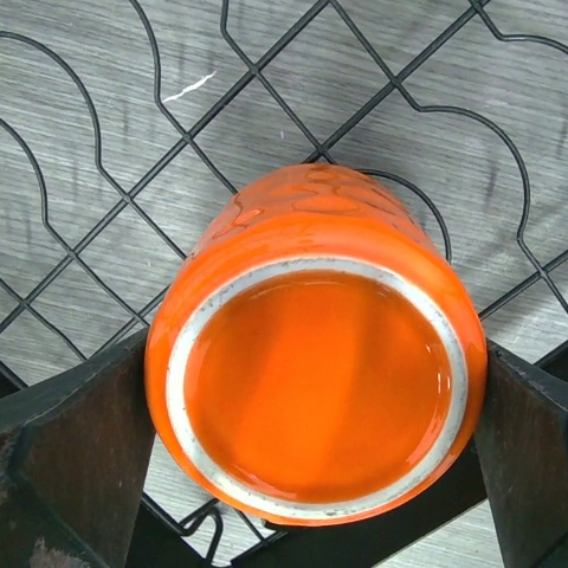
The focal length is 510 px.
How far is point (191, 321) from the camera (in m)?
0.107
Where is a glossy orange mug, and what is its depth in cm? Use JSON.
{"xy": [317, 410], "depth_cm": 11.6}
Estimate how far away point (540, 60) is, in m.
0.195
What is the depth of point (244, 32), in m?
0.199
